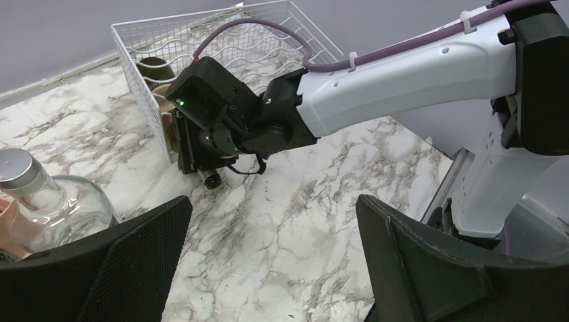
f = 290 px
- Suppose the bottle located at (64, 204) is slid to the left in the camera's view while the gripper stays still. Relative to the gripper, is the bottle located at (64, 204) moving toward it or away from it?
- Away from it
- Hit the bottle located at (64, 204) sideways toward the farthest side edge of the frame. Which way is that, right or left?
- Right
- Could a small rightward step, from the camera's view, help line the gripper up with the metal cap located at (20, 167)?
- No
